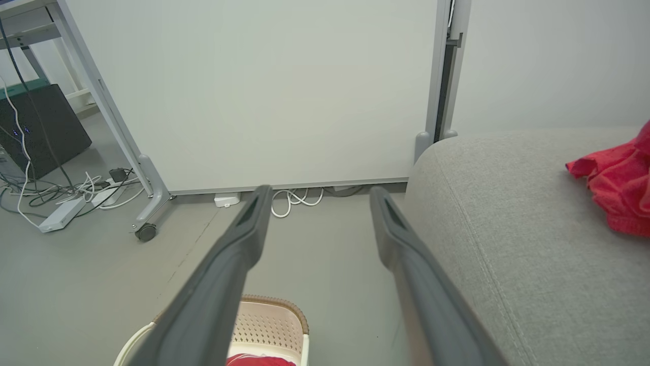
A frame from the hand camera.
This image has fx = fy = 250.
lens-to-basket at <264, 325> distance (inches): 19
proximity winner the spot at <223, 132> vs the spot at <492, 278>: spot at <492, 278>
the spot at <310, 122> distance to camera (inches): 30
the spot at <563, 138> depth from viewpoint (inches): 15
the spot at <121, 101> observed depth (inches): 30
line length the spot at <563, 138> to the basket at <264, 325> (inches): 25
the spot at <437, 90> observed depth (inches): 27
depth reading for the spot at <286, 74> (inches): 27
